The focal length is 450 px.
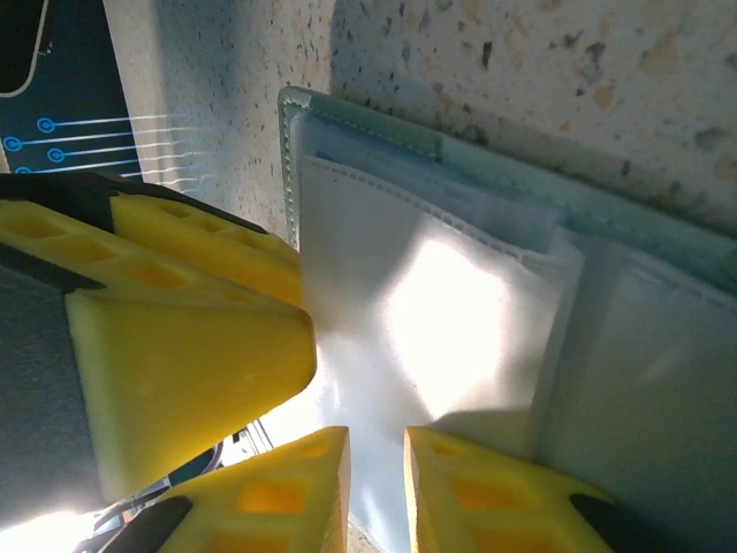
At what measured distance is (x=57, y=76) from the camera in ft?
1.716

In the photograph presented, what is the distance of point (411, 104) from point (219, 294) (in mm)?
49

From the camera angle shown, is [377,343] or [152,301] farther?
[377,343]

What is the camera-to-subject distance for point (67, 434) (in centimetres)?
6.7

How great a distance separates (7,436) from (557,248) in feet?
0.280

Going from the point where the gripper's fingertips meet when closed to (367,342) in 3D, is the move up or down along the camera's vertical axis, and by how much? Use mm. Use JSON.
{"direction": "up", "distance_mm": 21}

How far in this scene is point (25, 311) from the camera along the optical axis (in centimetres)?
6.3

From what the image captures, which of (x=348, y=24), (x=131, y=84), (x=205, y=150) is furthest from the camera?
(x=131, y=84)

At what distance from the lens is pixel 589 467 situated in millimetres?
67

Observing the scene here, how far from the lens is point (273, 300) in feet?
0.277

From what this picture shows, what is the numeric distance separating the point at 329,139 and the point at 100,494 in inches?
3.05

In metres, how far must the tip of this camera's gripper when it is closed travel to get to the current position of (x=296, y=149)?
0.071

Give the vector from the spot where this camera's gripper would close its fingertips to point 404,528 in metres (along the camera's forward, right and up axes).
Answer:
(0.019, 0.007, -0.027)

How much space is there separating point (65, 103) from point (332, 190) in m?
0.599

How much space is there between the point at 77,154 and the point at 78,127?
3.5 cm

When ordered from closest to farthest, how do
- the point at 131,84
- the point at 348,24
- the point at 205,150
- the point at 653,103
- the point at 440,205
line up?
the point at 653,103 < the point at 440,205 < the point at 348,24 < the point at 205,150 < the point at 131,84

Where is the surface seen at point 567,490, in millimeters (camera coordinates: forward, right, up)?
(64, 28, -30)

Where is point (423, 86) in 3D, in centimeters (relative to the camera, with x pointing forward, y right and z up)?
(8.0, 0.9, 3.5)

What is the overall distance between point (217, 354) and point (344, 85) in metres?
0.066

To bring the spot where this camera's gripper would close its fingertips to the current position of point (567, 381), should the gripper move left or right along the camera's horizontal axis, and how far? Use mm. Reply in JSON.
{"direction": "right", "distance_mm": 27}

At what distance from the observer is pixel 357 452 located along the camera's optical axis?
123 millimetres

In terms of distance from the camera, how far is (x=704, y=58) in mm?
44

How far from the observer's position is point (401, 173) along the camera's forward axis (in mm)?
80

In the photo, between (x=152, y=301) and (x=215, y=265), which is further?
(x=215, y=265)

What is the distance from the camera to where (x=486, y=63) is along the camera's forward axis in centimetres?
6.7

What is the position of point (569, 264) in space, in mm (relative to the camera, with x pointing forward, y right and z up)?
(60, 26, 2)

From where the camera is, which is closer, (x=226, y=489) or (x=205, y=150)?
(x=226, y=489)
